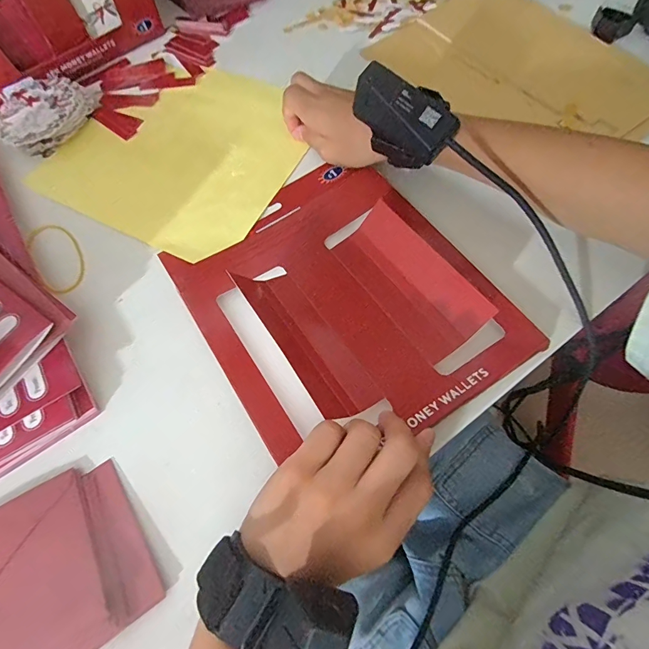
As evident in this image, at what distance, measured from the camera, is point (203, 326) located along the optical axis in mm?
286

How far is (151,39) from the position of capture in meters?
0.442

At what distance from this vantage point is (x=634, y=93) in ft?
1.211

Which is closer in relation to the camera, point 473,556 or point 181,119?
point 473,556

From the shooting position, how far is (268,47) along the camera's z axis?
0.436 meters

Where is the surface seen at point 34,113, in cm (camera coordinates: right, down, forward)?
(-27.3, -19.9, 36.9)

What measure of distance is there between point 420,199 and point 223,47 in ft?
0.985

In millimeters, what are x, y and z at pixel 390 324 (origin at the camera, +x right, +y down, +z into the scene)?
(47, 0, 281)

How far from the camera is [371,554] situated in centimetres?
18.7

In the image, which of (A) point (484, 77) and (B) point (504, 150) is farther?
(A) point (484, 77)

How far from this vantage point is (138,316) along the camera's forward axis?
307 mm

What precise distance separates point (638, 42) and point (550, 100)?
0.135 meters

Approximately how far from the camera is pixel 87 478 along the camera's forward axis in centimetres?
25.9

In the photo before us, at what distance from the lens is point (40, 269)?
0.324 metres

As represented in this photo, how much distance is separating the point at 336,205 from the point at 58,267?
237mm

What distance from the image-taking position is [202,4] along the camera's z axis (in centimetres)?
44.9

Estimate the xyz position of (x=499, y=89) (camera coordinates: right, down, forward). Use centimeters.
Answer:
(17.2, -23.1, 38.5)

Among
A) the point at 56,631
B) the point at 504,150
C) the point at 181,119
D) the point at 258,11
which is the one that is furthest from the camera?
the point at 258,11

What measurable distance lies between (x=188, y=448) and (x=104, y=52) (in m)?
0.433

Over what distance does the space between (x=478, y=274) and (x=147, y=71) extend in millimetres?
405

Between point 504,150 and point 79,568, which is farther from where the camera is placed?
point 504,150

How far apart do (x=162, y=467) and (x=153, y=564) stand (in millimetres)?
56

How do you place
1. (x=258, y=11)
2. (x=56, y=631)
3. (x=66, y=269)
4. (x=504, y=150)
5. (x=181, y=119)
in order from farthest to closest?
(x=258, y=11)
(x=181, y=119)
(x=66, y=269)
(x=504, y=150)
(x=56, y=631)
